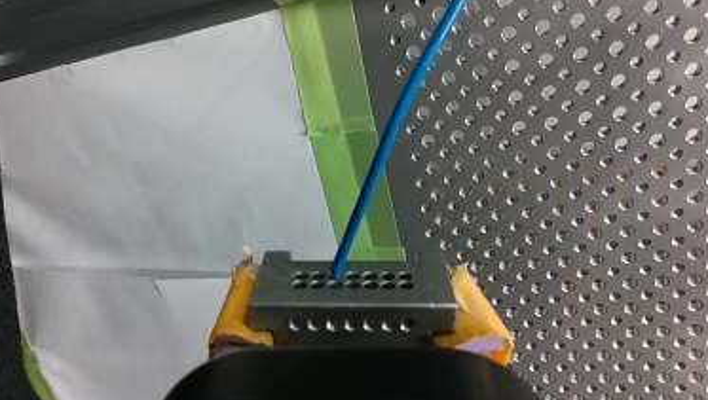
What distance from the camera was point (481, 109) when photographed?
37.8 cm

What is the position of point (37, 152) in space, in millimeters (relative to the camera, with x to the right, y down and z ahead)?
(-274, -41, 493)

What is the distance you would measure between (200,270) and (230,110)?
0.501 ft

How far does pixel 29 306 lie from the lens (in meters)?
0.57

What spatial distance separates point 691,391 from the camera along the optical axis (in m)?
0.42

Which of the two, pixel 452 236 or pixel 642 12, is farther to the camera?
pixel 452 236

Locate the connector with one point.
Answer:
(354, 292)

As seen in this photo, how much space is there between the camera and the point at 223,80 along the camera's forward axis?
0.42 meters

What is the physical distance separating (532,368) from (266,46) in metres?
0.32

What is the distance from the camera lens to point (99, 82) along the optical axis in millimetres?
447

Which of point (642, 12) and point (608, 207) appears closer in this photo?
point (642, 12)

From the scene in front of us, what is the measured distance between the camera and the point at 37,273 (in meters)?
0.55

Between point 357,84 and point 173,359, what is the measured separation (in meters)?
0.34

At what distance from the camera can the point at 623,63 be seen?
1.139 feet

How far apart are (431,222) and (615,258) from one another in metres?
0.13

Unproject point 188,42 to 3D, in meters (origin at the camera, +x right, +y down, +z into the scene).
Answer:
(-0.119, -0.114, 0.414)

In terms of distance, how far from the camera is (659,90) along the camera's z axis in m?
0.35

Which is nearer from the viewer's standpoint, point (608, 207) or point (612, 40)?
point (612, 40)
